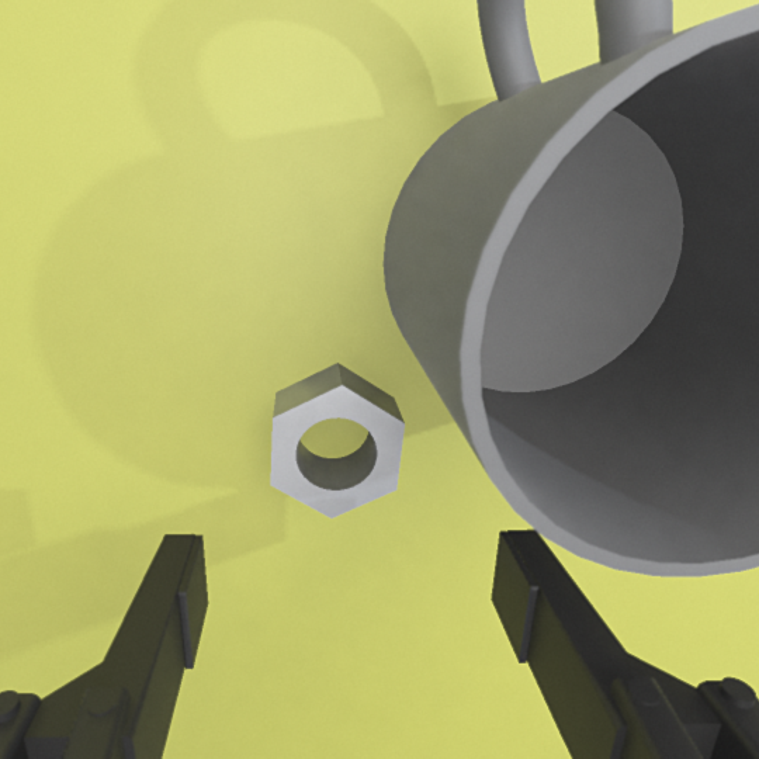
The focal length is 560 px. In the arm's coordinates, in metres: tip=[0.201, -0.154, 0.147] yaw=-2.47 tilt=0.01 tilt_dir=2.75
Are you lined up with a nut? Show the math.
Nut: pixel (349, 471)
Going straight down, the gripper lands at: (337, 455)
Gap right in the image ≈ 0.003 m
Gap up in the image ≈ 0.000 m
Image right, in the arm's axes = (cos(yaw), sin(yaw)) = (cos(-2.47), sin(-2.47)) = (-0.783, -0.622)
Image up, in the arm's axes = (-sin(yaw), cos(yaw)) = (0.622, -0.783)
Move = gap right × image right + gap up × image up = 0.003 × (-0.783, -0.622) + 0.000 × (0.622, -0.783) = (-0.002, -0.002) m
Goal = tip + move = (0.201, -0.154) + (-0.002, -0.002) = (0.199, -0.156) m
Distance to move = √((-0.002)² + (-0.002)²) = 0.003 m
Lined up (within 0.02 m)? 0.003 < 0.02, so yes
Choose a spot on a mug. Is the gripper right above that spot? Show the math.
Mug: pixel (636, 284)
Going straight down, the gripper lands at: (337, 455)
Gap right in the image ≈ 0.088 m
Gap up in the image ≈ 0.058 m
Image right, in the arm's axes = (cos(yaw), sin(yaw)) = (cos(-2.47), sin(-2.47)) = (-0.783, -0.622)
Image up, in the arm's axes = (-sin(yaw), cos(yaw)) = (0.622, -0.783)
Move = gap right × image right + gap up × image up = 0.088 × (-0.783, -0.622) + 0.058 × (0.622, -0.783) = (-0.033, -0.100) m
Goal = tip + move = (0.201, -0.154) + (-0.033, -0.100) = (0.168, -0.254) m
Distance to move = √((-0.033)² + (-0.100)²) = 0.105 m
Lined up (within 0.02 m)? 0.105 ≥ 0.02, so no
